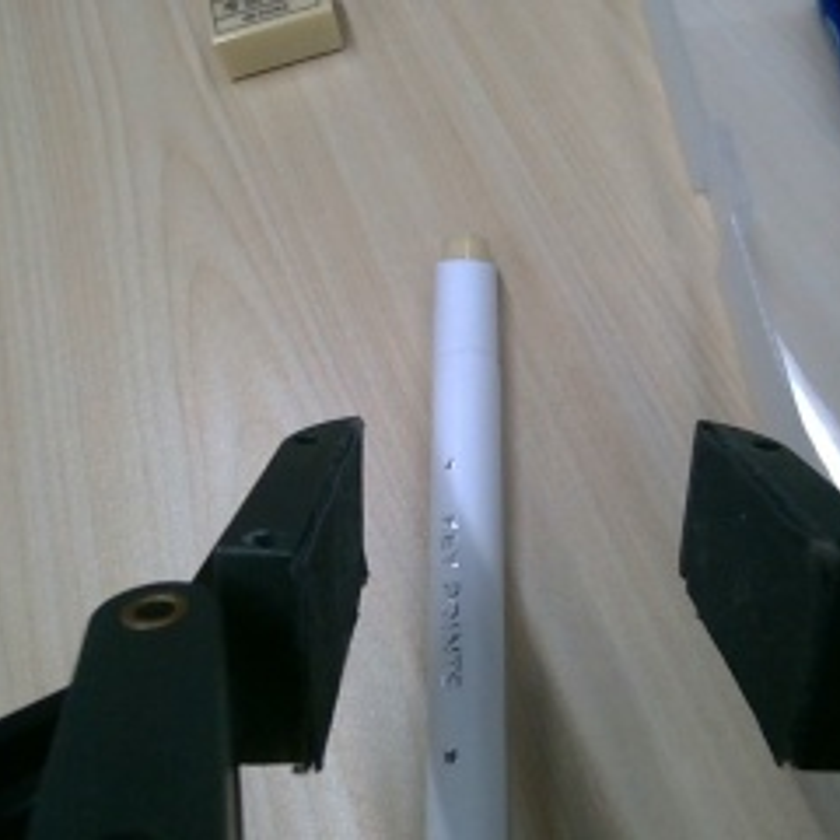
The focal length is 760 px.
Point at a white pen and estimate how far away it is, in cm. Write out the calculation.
Location: (467, 526)
Edge pixels: (432, 540), (505, 540)
Size in pixels = 505 - 432 = 73 px
Actual size ≈ 1.3 cm
Depth = focal length · actual size / size in pixels = 760 · 1.3 / 73 = 13.5 cm
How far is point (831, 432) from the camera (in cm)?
14.1
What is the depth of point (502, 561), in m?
0.13
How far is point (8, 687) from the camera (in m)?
0.14
